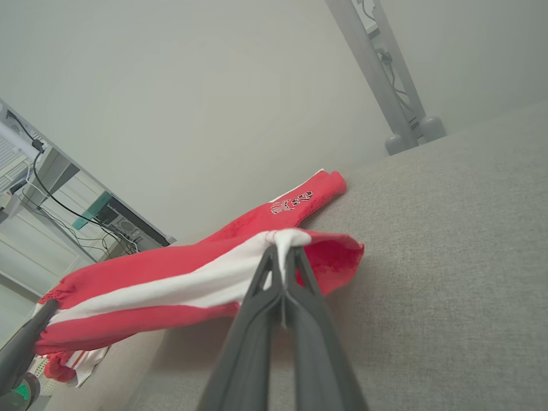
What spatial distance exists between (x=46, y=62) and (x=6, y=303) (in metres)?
1.884

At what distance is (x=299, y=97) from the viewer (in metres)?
0.621

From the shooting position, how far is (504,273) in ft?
0.550

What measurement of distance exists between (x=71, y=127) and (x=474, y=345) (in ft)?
3.680

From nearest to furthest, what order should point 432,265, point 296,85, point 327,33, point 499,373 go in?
point 499,373 < point 432,265 < point 327,33 < point 296,85

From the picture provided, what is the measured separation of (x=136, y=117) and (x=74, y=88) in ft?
0.643

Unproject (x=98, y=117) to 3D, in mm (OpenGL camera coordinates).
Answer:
(-523, 263, -844)

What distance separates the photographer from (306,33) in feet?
1.754

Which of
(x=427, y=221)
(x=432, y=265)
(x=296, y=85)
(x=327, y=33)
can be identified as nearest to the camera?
(x=432, y=265)

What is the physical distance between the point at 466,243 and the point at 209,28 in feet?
2.015

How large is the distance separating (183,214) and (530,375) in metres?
1.032

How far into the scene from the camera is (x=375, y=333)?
0.189 metres

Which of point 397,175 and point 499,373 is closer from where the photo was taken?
point 499,373

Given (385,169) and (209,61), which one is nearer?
(385,169)

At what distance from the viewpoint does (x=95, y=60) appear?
713mm

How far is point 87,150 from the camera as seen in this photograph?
0.961 meters

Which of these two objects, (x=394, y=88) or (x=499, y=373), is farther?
(x=394, y=88)

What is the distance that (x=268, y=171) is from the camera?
789mm

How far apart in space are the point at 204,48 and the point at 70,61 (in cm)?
40.6

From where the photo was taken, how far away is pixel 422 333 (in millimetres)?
171

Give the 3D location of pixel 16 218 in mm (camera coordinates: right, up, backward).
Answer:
(-1733, -87, -1886)

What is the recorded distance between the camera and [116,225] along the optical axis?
148.3 cm

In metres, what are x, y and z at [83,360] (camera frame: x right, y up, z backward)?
(-0.283, -0.230, -0.416)
